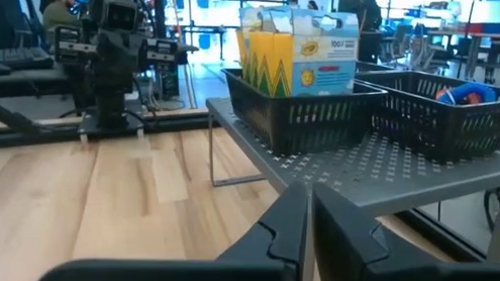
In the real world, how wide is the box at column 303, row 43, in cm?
Approximately 6.6 centimeters.
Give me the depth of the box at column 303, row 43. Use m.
Approximately 0.253 meters.
